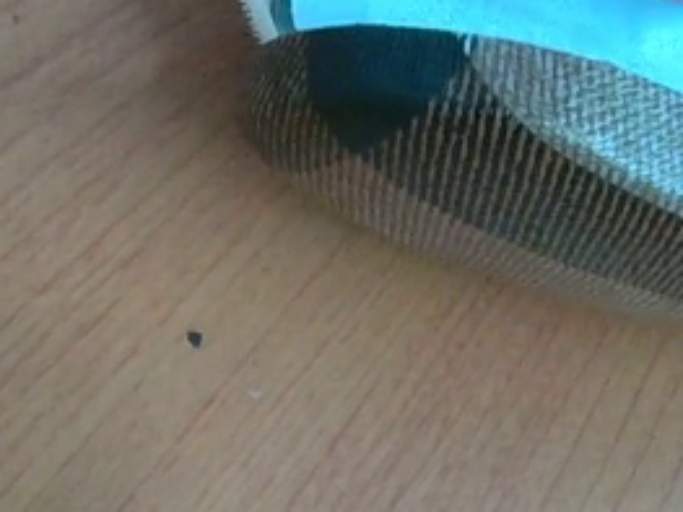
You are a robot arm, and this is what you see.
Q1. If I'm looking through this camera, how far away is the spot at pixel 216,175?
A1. 152 millimetres.

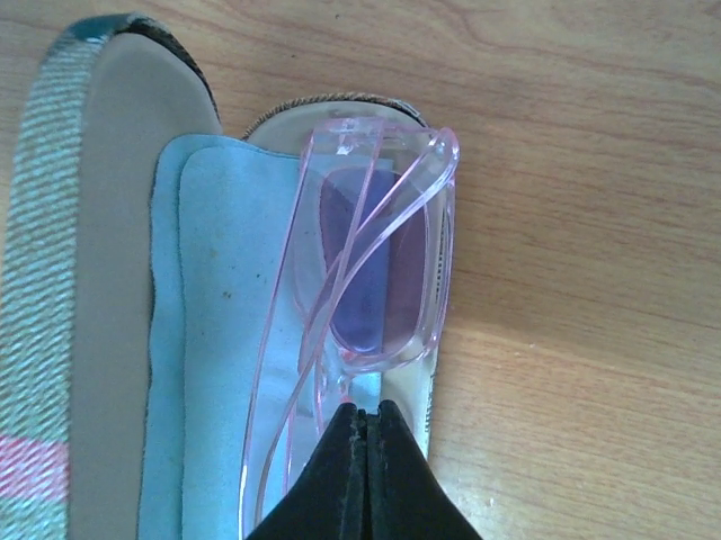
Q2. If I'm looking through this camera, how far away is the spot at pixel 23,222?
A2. 59 millimetres.

